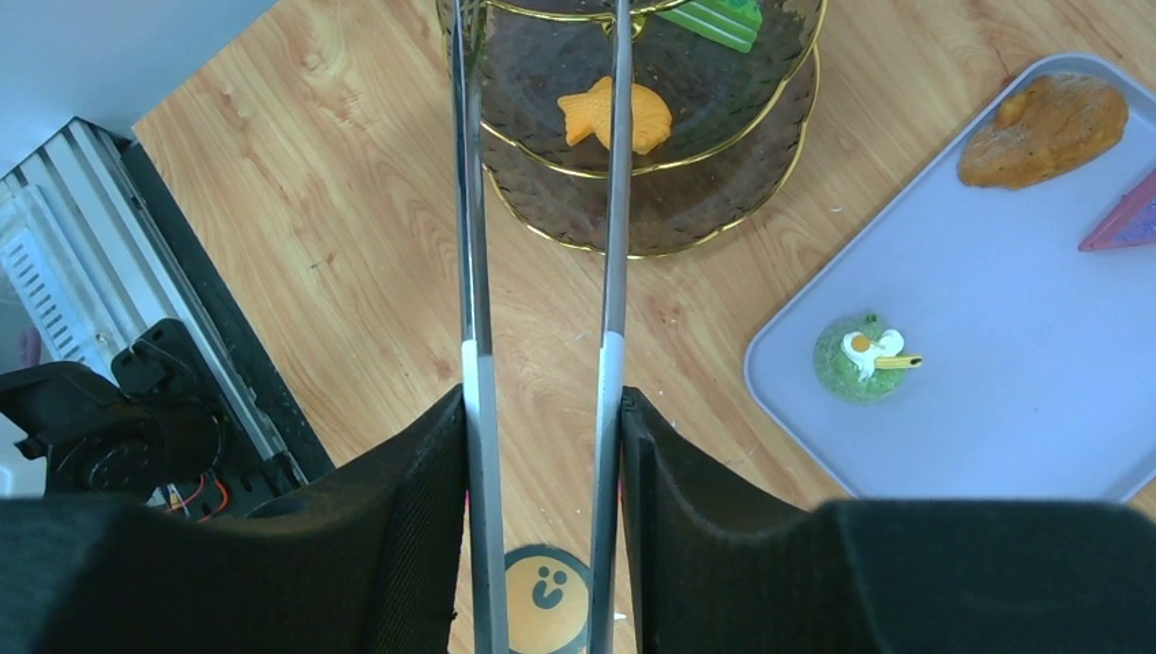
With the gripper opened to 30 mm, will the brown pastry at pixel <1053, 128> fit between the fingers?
no
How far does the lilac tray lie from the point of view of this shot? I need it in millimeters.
369
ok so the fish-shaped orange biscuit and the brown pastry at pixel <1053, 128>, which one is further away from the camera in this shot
brown pastry
